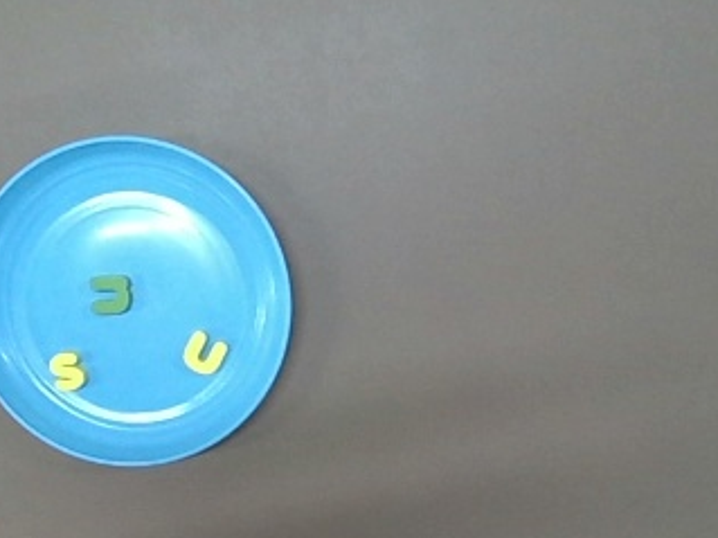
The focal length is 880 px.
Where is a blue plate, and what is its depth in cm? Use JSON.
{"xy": [124, 273], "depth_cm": 53.6}
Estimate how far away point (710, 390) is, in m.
0.55
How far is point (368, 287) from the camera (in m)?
0.54
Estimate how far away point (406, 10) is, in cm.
51.1
